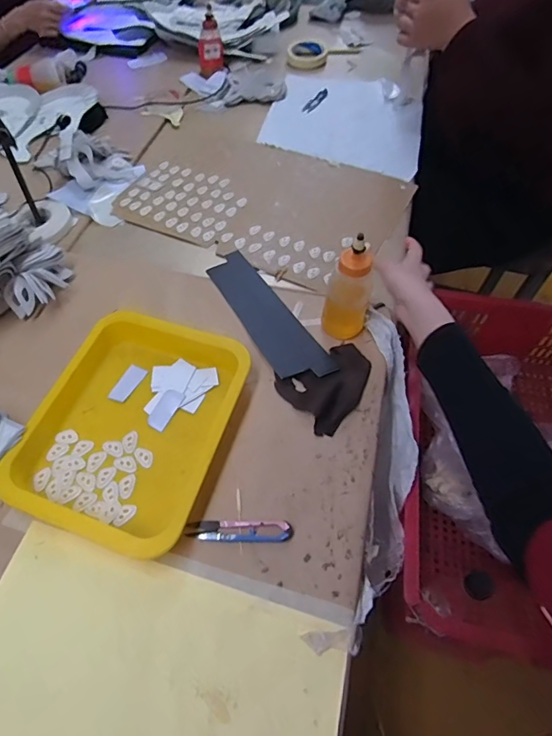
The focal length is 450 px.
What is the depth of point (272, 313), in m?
0.600
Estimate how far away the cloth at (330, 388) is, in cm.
52.7
